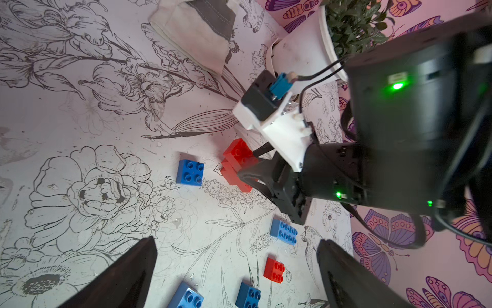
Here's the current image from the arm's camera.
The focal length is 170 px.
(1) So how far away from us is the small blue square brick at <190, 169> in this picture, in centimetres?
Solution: around 24.2 cm
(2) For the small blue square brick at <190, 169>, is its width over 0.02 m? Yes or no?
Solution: yes
